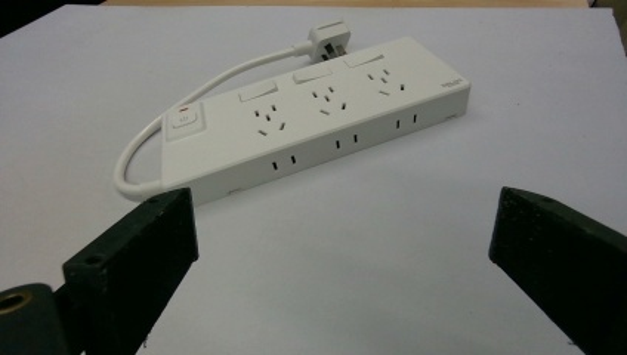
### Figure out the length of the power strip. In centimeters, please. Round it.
21 cm

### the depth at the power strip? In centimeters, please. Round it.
21 cm

